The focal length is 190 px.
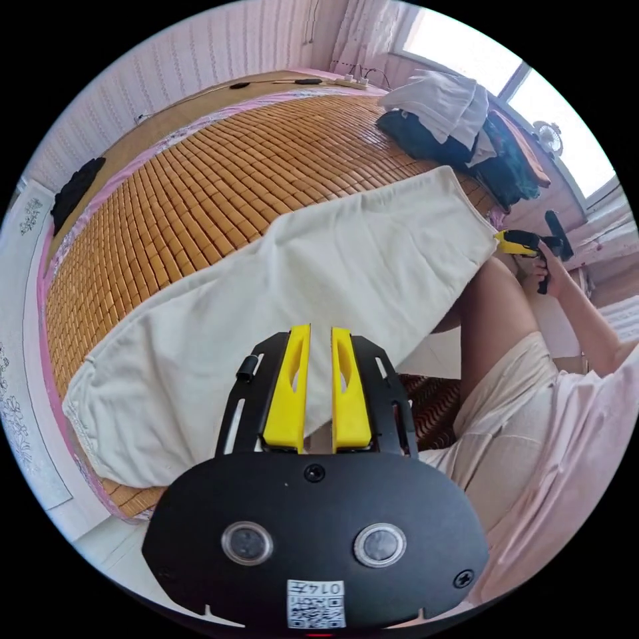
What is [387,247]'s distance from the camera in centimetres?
27.5

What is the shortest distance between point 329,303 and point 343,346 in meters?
0.153

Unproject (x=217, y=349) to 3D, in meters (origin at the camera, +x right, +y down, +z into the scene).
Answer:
(-0.137, 0.030, 0.217)

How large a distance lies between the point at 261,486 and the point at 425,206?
1.527 ft

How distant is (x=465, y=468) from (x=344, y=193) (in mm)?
500

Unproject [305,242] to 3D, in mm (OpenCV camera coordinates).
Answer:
(-28, -123, 260)

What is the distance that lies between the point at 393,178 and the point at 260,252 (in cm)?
35.0

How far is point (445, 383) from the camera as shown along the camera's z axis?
40.7cm

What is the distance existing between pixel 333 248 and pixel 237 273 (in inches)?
5.66

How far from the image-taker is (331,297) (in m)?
0.252

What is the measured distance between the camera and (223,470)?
43 millimetres

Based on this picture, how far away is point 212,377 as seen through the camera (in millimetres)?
211

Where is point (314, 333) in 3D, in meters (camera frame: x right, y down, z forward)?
(-0.012, 0.009, 0.241)

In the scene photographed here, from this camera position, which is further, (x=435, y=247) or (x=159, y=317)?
(x=435, y=247)

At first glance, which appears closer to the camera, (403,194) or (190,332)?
(190,332)

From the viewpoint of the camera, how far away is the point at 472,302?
1.065ft

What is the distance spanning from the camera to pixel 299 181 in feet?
0.966

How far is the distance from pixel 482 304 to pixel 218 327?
1.549ft

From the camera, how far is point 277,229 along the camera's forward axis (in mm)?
251

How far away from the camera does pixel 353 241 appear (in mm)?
271

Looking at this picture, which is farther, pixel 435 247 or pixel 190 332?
pixel 435 247
